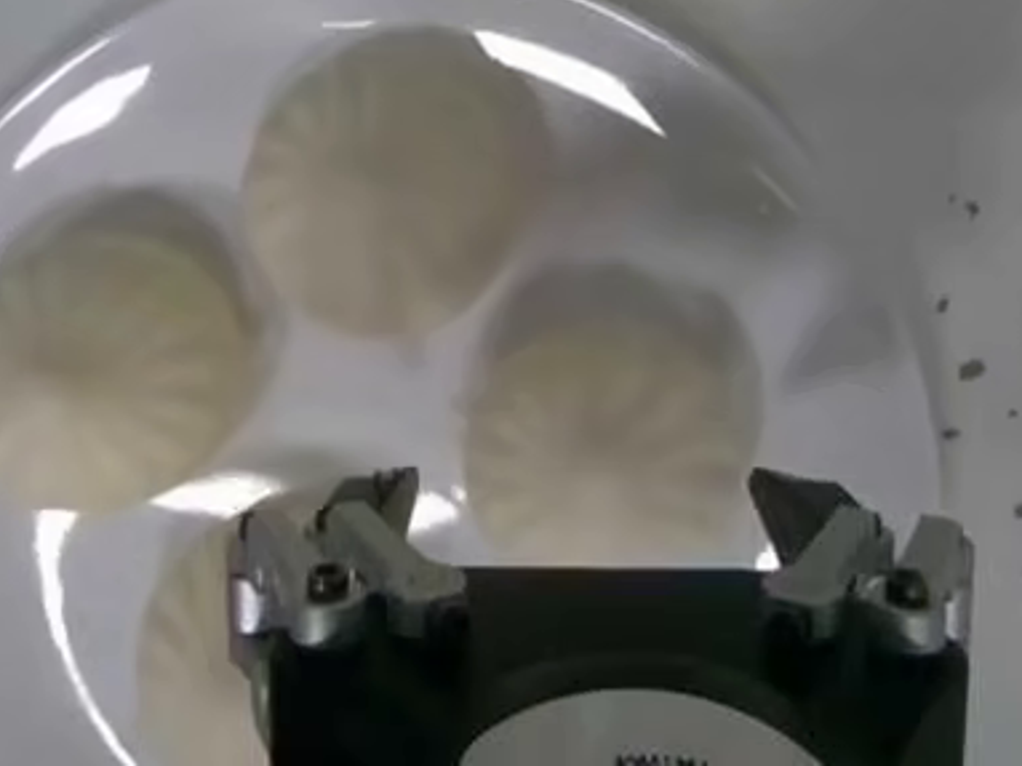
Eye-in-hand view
To grasp the bun @ <390, 172>, the gripper must open about 7.5 centimeters.
The plate @ <6, 132> has a depth from the camera of 24.9 centimeters.
Between the plate @ <6, 132> and the bun @ <390, 172>, the distance is 11.5 centimeters.
In this image, the depth of the bun @ <390, 172> is roughly 23.0 centimeters.
